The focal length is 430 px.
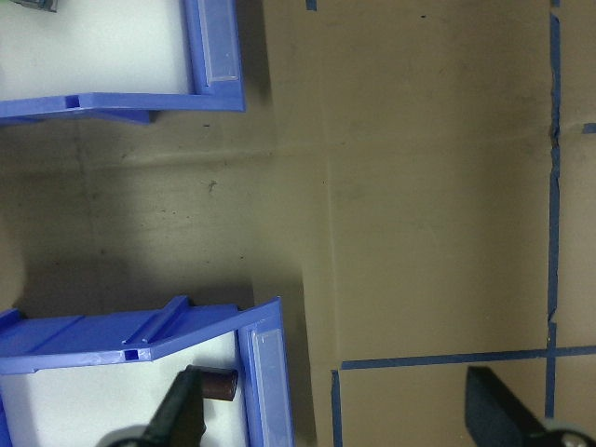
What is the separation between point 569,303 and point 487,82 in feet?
0.827

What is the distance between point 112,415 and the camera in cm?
46.2

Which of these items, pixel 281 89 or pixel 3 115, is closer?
pixel 3 115

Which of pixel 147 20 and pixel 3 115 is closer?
pixel 3 115

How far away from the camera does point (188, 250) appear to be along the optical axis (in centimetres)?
46.1

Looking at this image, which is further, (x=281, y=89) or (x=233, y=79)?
(x=281, y=89)

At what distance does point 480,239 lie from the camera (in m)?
0.455

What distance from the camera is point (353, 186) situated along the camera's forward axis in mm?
449

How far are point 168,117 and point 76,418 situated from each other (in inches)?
13.25

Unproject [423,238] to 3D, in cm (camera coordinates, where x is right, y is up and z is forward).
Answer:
(12.9, -1.7, 45.6)

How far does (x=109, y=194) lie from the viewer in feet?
1.488

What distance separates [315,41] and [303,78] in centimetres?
3.8

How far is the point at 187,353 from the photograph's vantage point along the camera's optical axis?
451 millimetres

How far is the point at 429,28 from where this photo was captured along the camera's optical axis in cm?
42.6

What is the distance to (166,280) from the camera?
46.6cm

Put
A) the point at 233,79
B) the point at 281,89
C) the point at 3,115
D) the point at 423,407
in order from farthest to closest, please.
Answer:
1. the point at 423,407
2. the point at 281,89
3. the point at 233,79
4. the point at 3,115

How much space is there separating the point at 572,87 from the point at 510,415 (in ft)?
1.409

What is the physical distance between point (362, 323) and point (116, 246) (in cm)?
27.8

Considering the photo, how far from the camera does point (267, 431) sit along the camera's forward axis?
423 millimetres

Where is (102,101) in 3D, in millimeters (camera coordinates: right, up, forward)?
(-145, 88, 314)

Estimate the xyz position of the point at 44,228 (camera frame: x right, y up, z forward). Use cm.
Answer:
(-27.5, -0.6, 46.0)

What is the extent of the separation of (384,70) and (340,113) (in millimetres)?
60

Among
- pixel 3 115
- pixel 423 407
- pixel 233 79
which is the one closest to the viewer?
pixel 3 115
